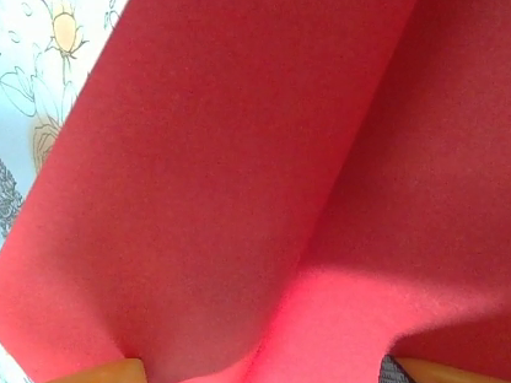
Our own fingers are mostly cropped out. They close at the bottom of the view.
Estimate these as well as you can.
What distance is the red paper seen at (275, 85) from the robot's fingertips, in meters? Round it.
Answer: 0.06 m
